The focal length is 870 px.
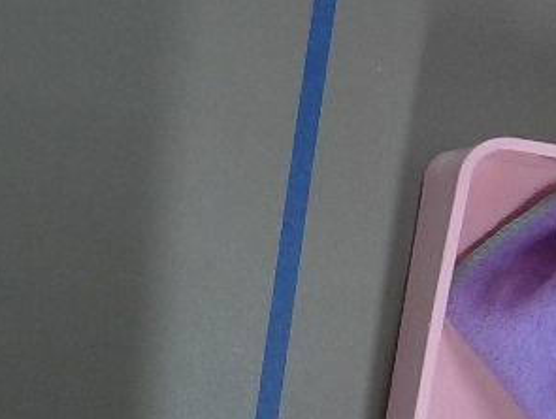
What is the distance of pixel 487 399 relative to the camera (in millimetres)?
403

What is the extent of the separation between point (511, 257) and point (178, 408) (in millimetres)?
161

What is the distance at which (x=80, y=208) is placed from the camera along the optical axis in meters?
0.390

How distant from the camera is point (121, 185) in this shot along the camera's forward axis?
0.389 metres

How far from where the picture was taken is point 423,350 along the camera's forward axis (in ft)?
1.003

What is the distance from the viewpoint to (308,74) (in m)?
0.386

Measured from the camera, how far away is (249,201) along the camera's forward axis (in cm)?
39.2

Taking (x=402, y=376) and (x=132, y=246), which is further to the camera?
(x=132, y=246)

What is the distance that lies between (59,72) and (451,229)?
19.1cm

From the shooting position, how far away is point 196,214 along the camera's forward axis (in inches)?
15.43

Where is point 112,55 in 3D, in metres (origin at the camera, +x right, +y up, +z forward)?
(-0.074, 0.069, 0.382)

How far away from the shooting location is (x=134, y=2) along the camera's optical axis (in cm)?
38.0

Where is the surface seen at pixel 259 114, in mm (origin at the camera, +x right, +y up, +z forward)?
(-8, 42, 387)

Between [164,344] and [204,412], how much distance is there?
0.035 metres

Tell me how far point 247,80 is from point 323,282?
0.315ft

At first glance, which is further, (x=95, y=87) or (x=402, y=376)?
(x=95, y=87)

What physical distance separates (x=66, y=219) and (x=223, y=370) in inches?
3.85

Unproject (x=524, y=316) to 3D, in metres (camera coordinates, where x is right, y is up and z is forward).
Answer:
(0.097, -0.041, 0.361)

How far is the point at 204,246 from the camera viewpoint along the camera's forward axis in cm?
39.4

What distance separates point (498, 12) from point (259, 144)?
12.0cm

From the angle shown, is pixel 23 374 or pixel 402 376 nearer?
pixel 402 376
